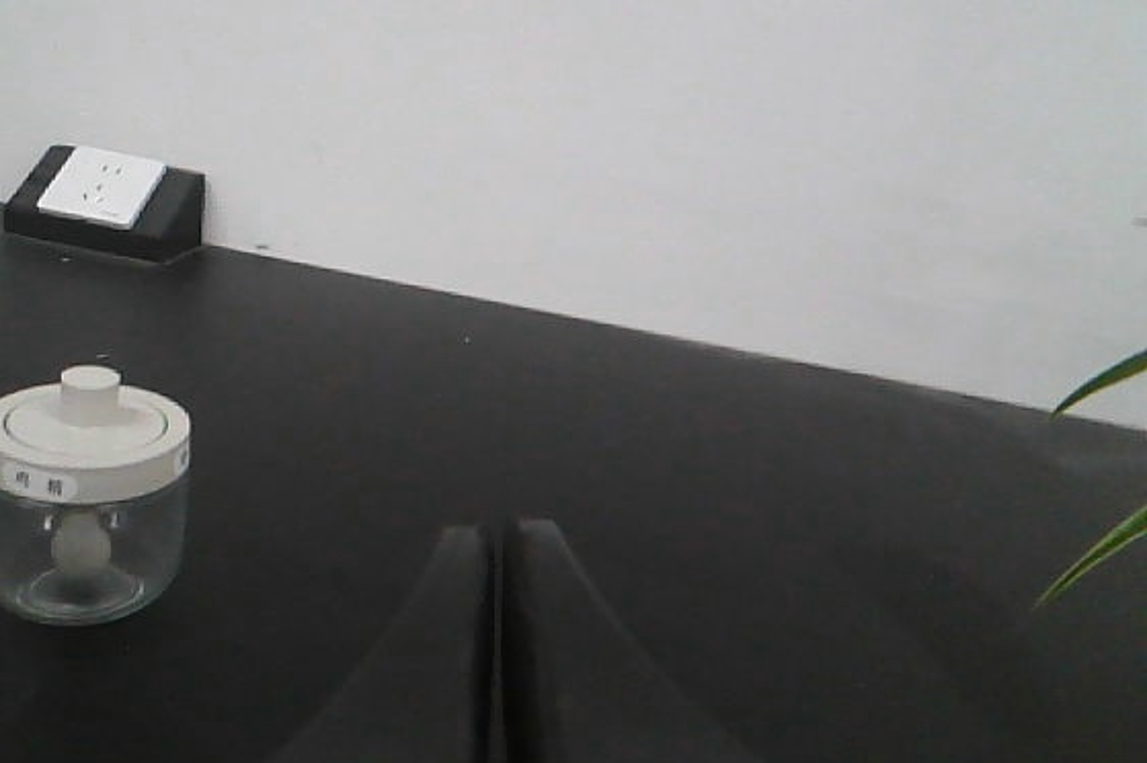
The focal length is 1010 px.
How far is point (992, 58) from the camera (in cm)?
82.8
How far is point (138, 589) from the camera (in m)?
0.423
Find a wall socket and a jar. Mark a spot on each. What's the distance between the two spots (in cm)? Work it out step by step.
Wall socket: pixel (105, 187), depth ~ 91.7 cm
Jar: pixel (83, 458), depth ~ 39.4 cm
Difference across the image ~ 26.4 cm
Depth difference = 91.7 - 39.4 = 52.3 cm
Distance = sqrt(difference across the image**2 + depth difference**2) = sqrt(26.4**2 + 52.3**2) = 58.6 cm
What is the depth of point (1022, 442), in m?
0.822
